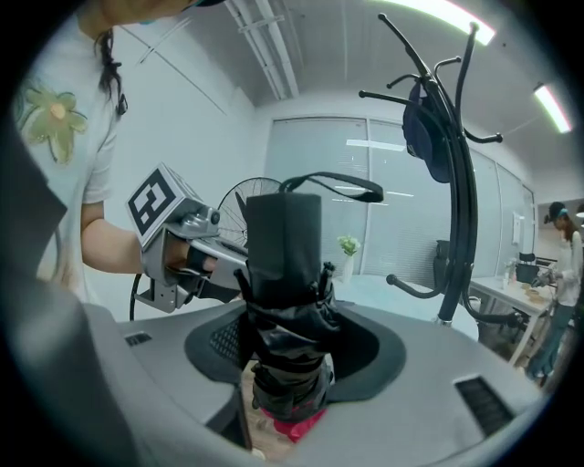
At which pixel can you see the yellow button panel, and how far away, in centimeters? This photo doesn't show any yellow button panel.
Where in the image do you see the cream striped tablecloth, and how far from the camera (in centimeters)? This photo doesn't show any cream striped tablecloth.
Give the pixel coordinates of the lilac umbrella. No lilac umbrella in view, so I can't say.
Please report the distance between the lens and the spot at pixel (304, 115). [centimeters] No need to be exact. The estimated depth of the spot at pixel (304, 115) from the camera is 131 cm.
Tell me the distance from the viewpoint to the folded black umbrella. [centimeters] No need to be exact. In camera coordinates, the folded black umbrella has a depth of 8 cm.
